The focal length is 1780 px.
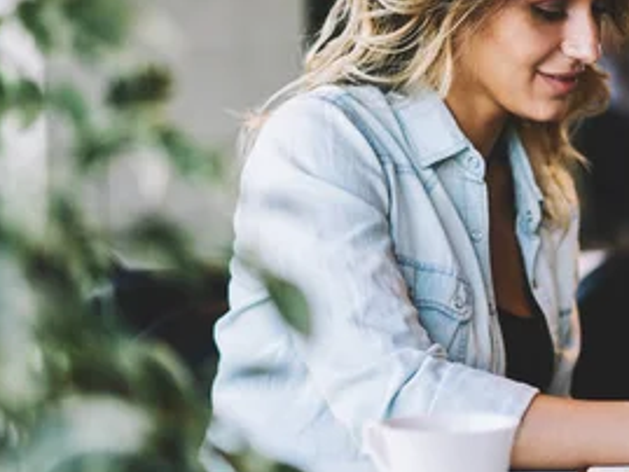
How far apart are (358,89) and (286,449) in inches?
18.7

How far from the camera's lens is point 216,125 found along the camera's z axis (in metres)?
5.19

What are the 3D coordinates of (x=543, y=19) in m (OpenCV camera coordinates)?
(0.28, -0.27, 2.19)

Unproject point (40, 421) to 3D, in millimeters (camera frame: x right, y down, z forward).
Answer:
(-113, 77, 745)

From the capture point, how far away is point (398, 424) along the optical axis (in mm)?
1574

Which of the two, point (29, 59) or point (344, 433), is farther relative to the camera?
point (344, 433)

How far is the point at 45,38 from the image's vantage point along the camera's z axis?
761 millimetres

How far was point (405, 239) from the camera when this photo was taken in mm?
2082

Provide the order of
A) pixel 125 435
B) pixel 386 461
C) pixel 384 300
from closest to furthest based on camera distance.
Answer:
pixel 125 435, pixel 386 461, pixel 384 300

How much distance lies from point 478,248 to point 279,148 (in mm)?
284

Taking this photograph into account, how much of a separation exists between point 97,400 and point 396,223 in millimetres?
1356

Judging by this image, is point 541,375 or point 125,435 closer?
point 125,435

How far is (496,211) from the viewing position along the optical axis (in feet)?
7.67

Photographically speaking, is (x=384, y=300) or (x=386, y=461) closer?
(x=386, y=461)

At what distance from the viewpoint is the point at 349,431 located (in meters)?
1.92

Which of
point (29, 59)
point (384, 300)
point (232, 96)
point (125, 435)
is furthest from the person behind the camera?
point (232, 96)

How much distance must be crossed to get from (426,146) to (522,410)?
44cm

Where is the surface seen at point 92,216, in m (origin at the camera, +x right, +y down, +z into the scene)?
(-0.09, -0.01, 0.76)

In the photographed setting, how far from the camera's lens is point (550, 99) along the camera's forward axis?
2.19 m

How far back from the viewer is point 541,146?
95.3 inches

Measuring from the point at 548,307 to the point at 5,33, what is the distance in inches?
62.6

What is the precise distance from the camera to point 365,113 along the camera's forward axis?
83.6 inches

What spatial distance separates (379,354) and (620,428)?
26 centimetres
